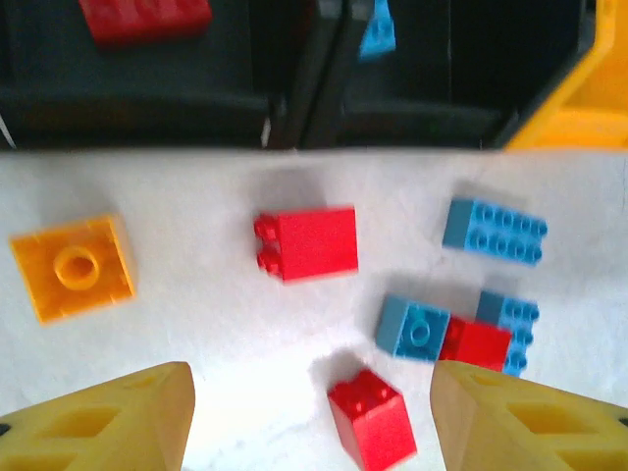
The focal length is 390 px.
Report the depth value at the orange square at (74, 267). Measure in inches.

The orange square at (74, 267) sits about 5.4 in away.

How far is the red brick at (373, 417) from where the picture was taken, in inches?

Looks like 7.8 in.

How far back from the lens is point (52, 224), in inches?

Somewhere near 6.5 in.

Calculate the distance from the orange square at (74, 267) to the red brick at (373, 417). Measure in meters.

Somewhere around 0.155 m.

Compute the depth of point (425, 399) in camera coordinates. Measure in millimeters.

Roughly 250 mm.

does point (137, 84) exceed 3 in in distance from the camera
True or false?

true

